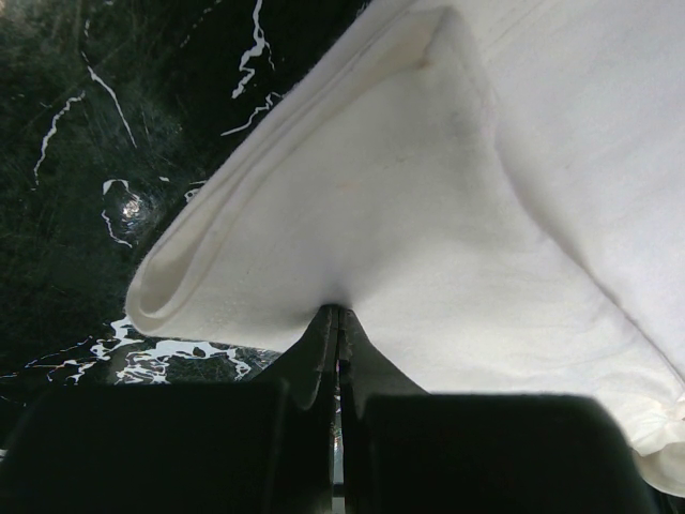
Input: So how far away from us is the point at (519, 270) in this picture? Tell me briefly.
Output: The point at (519, 270) lies at roughly 14.5 centimeters from the camera.
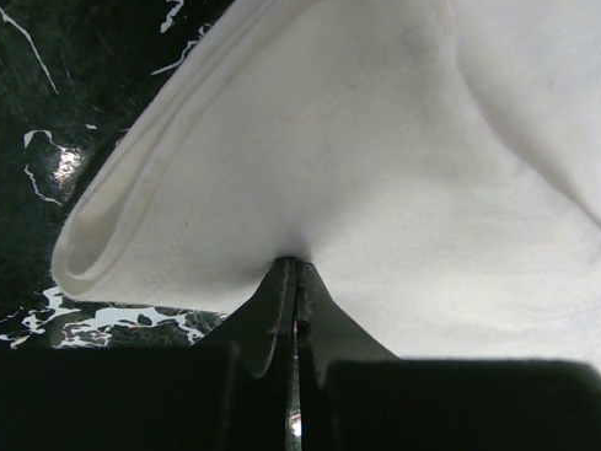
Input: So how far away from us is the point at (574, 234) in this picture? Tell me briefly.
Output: The point at (574, 234) lies at roughly 16.6 centimeters from the camera.
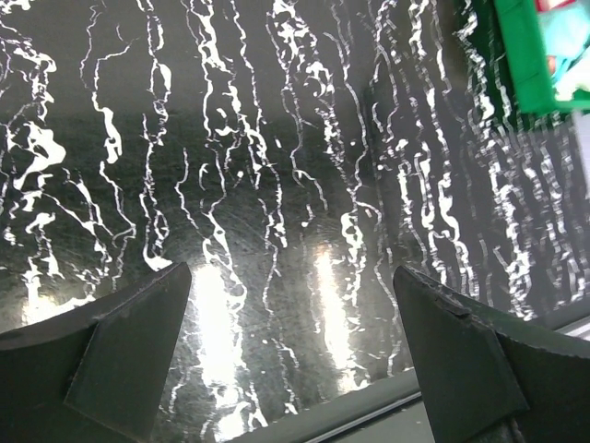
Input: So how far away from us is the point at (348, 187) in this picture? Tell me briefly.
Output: The point at (348, 187) lies at roughly 44.0 centimeters from the camera.
